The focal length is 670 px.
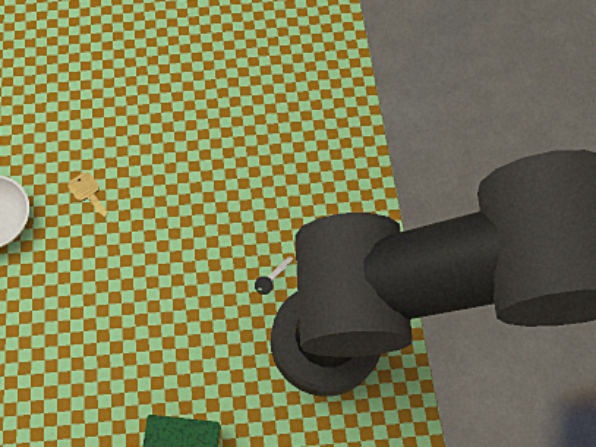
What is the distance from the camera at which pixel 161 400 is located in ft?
2.054

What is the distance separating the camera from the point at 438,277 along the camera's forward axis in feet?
1.447

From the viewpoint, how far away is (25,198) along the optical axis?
67.1cm

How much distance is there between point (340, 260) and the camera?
470mm

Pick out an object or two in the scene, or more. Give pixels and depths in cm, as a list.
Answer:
- key (87, 191): 70.5 cm

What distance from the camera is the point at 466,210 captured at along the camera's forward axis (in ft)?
5.326

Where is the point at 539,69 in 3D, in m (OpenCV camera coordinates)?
(0.602, -0.383, 1.801)

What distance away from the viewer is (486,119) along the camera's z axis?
172.9 cm

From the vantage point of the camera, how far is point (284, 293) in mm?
680

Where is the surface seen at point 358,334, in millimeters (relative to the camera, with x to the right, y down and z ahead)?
(40, 76, 458)

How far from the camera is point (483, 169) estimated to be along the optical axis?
65.81 inches
